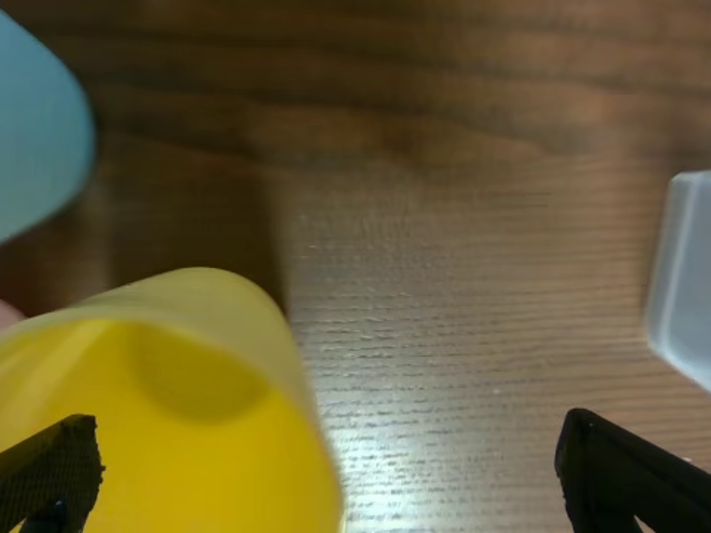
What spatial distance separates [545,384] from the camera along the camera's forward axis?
180mm

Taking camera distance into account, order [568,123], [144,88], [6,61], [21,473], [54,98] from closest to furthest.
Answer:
[21,473] → [6,61] → [54,98] → [144,88] → [568,123]

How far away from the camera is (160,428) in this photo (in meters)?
0.152

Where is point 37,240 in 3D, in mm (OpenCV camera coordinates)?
(-102, -8, 146)

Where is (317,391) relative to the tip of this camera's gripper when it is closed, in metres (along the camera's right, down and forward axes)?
(-0.005, 0.010, 0.074)

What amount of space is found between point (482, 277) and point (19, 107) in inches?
5.51

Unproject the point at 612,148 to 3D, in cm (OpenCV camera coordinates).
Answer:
(8.5, -3.9, 16.6)

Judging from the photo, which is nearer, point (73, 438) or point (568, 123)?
point (73, 438)

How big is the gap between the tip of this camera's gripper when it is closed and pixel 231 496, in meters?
0.054

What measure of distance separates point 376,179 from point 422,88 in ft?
0.104

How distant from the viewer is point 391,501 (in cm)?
18.1

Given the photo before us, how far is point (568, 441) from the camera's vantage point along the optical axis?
9.5cm

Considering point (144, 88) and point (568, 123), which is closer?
point (144, 88)

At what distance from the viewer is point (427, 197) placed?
6.33 inches

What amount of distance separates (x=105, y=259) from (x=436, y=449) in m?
0.134

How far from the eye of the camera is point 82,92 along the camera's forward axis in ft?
0.452

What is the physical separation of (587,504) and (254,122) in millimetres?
129

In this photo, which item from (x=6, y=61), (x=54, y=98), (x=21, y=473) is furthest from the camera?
(x=54, y=98)

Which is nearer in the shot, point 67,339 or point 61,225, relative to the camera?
point 67,339

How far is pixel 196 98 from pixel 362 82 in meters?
0.052

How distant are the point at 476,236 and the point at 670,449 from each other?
4.59 inches

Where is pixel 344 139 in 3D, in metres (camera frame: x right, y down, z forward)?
(-0.004, -0.040, 0.153)

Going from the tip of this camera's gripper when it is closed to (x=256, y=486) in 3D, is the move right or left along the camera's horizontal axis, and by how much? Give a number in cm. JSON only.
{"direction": "left", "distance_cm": 1.9}

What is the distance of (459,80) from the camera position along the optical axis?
15.5 cm

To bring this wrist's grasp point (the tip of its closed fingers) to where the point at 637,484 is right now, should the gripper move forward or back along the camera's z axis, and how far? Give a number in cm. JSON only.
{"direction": "back", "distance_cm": 1.9}

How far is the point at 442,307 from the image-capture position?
0.555ft

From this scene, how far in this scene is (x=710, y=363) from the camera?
18.6 centimetres
